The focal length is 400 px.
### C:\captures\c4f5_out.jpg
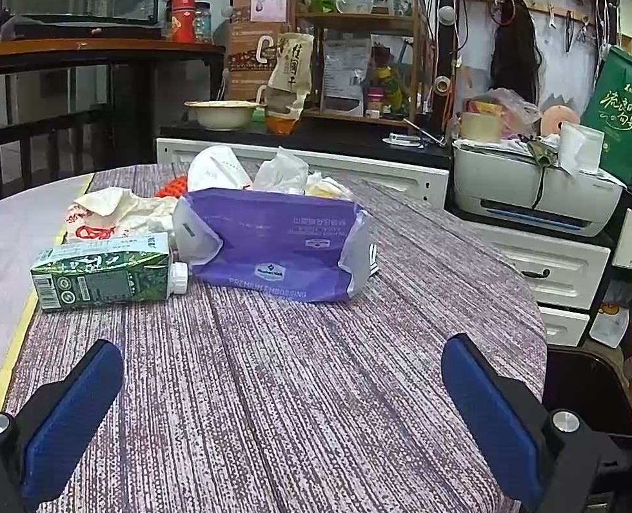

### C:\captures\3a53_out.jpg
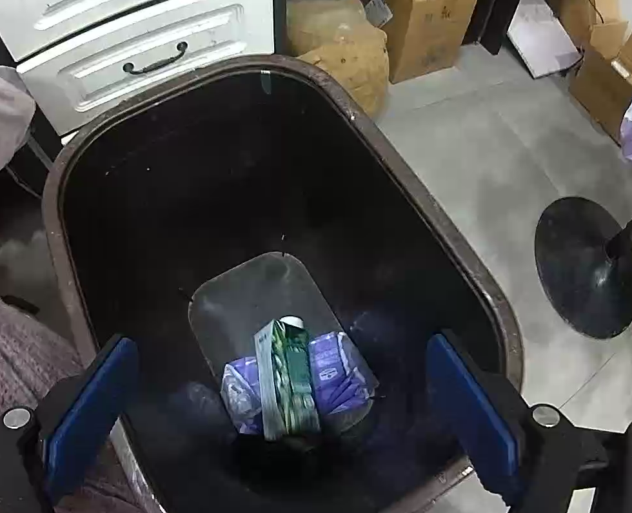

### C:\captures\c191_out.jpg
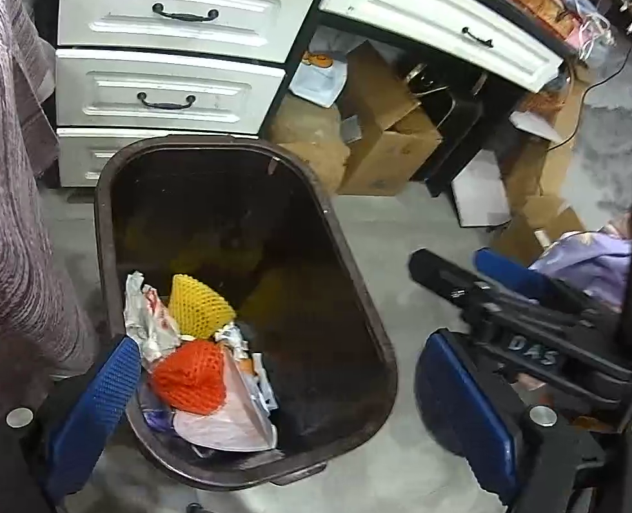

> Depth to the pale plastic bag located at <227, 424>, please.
39.2cm
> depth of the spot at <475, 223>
143.3cm
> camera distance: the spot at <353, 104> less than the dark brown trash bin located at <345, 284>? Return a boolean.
False
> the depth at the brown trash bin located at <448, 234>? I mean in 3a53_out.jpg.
21.4cm
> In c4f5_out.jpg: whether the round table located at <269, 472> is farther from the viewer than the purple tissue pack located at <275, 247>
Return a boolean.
False
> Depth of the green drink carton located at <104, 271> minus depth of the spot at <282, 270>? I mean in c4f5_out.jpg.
-7.1cm
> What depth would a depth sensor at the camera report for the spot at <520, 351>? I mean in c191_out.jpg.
14.7cm
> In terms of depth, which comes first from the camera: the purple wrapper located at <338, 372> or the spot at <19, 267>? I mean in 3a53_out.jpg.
The purple wrapper located at <338, 372>
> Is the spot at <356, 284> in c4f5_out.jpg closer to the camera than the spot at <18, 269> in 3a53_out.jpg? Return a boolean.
True
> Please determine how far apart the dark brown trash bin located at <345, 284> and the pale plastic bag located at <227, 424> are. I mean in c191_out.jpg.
20.1cm
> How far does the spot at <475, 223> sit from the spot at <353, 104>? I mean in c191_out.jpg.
69.2cm
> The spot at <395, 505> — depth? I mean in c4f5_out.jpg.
17.1cm
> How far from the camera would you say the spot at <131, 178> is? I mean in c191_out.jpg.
33.7cm
